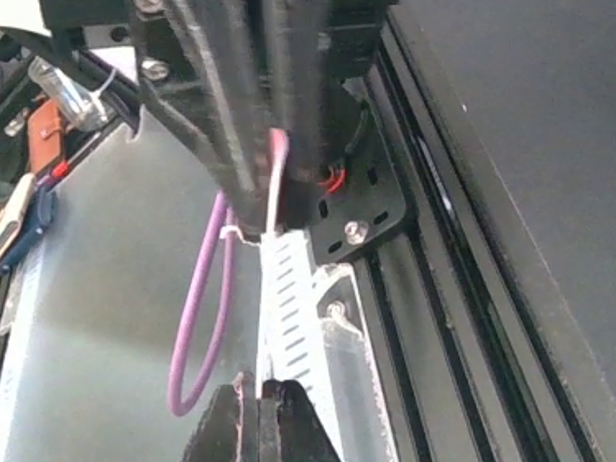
<question>What's the 3D distance the point at x=207, y=199 to the point at x=78, y=244?
A) 14 cm
B) 24 cm</question>
<answer>B) 24 cm</answer>
<question>Give me the depth of the point at x=127, y=349.
A) 54 cm
B) 87 cm
C) 33 cm
D) 141 cm</question>
<answer>A) 54 cm</answer>
<question>Find the depth of the point at x=427, y=150.
A) 41 cm
B) 25 cm</question>
<answer>A) 41 cm</answer>
<question>which of the point at x=81, y=15 and the point at x=128, y=181 does the camera see from farther away
A) the point at x=128, y=181
B) the point at x=81, y=15</question>
<answer>A) the point at x=128, y=181</answer>
<question>Can you tell if the point at x=421, y=23 is closer to the camera than the point at x=207, y=199?
A) Yes
B) No</question>
<answer>A) Yes</answer>
<question>From the camera, how far is the point at x=78, y=244?
A) 261 cm
B) 71 cm
C) 37 cm
D) 136 cm</question>
<answer>B) 71 cm</answer>
<question>Quick check: how far is the point at x=421, y=23 from the point at x=427, y=150?
A) 12 cm
B) 6 cm
C) 3 cm</question>
<answer>A) 12 cm</answer>
